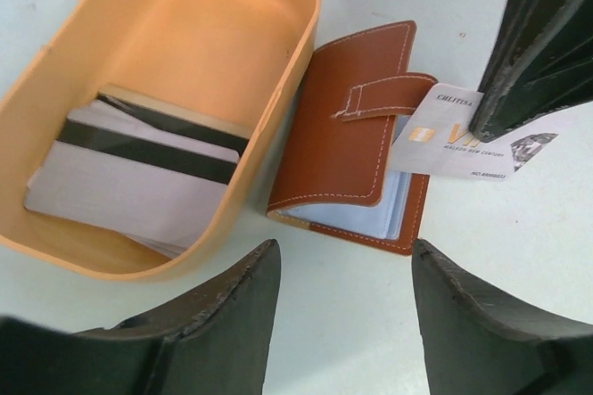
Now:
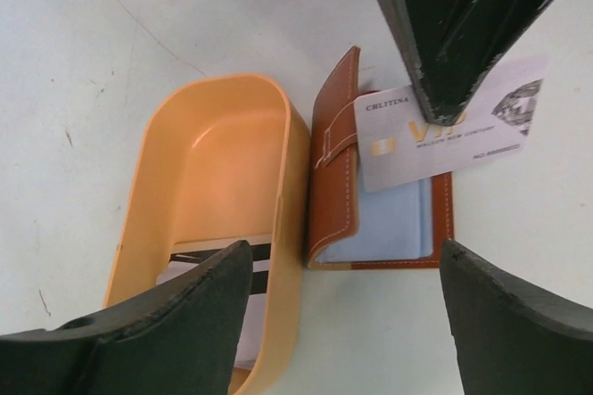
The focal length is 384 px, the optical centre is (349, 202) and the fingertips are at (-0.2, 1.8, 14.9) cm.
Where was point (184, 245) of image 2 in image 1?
[118, 90]
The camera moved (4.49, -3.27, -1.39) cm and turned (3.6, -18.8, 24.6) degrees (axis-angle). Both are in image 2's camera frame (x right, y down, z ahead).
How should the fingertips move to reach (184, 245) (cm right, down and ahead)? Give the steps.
Match in image 1: (118, 90)
Lens distortion: small
With the camera's turn undone = (118, 90) rotated by (-3.6, 18.8, -24.6) degrees = (248, 195)
Parallax in x = 248 - 184 = 64 px
Pixels from centre = 248 - 349 = -101 px
Depth = (focal length * move right - pixels from centre * move ahead) / parallax = (384 * 4.49 - (-101) * (-1.39)) / 64 = (1724.16 - 140.39) / 64 = 1583.77 / 64 = 24.7 cm
Right of the camera = (x - centre x) * depth / focal length = (184 - 349) * 24.7 / 384 = -10.6 cm
Down from the camera = (y - centre y) * depth / focal length = (245 - 202) * 24.7 / 384 = 2.8 cm
Offset = (right, down, depth) - fingertips = (-10.6, 2.8, 24.7) - (-0.2, 1.8, 14.9) = (-10.4, 1.0, 9.8) cm
Between the fingers? no
